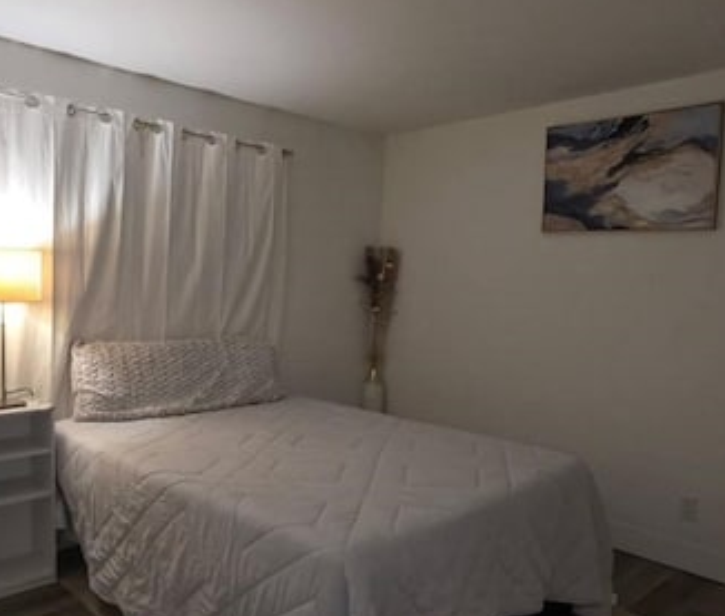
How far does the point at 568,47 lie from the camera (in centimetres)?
280

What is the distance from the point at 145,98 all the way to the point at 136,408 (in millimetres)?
1608

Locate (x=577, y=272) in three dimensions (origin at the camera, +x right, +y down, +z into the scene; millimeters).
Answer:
(1195, -193, 3525)

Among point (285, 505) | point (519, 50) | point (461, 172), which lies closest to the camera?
point (285, 505)

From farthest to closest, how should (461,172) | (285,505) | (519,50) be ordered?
1. (461,172)
2. (519,50)
3. (285,505)

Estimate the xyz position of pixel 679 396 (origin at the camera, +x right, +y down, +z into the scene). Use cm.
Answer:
(159, 46, 317)

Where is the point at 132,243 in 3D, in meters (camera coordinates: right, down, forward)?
(-1.22, -0.33, 3.14)

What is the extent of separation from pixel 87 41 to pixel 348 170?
1931 mm

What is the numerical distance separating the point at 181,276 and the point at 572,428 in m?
2.38

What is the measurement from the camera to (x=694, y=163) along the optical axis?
311 cm

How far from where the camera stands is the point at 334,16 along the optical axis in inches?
96.8

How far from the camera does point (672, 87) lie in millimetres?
3191

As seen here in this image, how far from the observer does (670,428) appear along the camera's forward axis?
126 inches

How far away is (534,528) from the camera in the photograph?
85.5 inches

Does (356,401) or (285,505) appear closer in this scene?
(285,505)

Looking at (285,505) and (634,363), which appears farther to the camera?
(634,363)

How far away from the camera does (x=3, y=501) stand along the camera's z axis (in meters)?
2.45

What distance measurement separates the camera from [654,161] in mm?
3233

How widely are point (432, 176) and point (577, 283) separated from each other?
1255mm

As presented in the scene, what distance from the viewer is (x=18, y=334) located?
2.76 meters

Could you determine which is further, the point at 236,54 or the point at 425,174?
the point at 425,174

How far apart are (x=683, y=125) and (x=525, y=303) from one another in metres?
1.22

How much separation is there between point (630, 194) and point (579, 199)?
268mm
